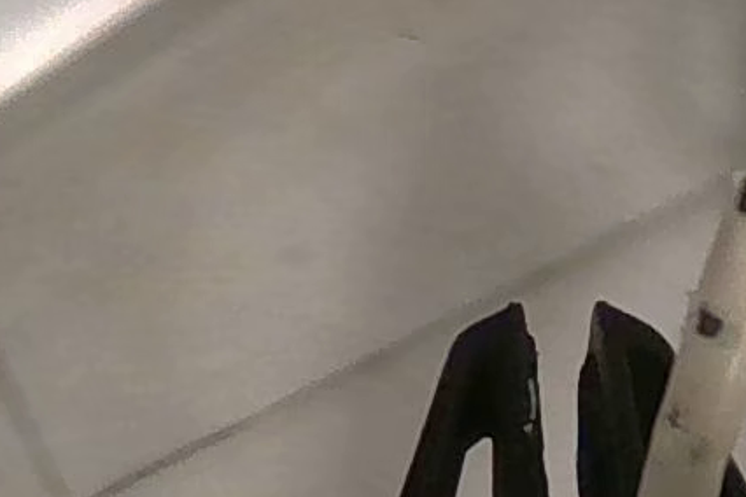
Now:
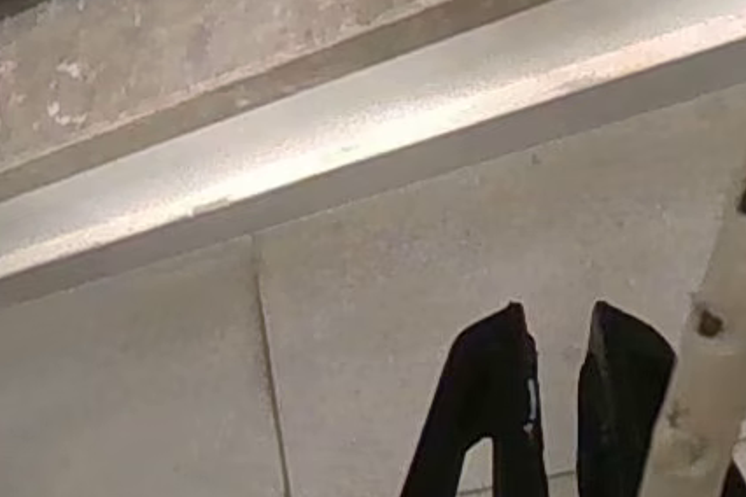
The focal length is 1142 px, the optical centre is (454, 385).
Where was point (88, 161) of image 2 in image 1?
out of view
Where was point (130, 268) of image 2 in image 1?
out of view
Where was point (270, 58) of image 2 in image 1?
out of view
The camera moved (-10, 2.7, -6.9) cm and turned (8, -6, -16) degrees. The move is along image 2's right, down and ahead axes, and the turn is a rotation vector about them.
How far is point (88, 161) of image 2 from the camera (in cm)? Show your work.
In image 1: out of view, so can't triangulate
Estimated depth: about 70.3 cm
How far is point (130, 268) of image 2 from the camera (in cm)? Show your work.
In image 1: out of view, so can't triangulate
Estimated depth: about 100.0 cm
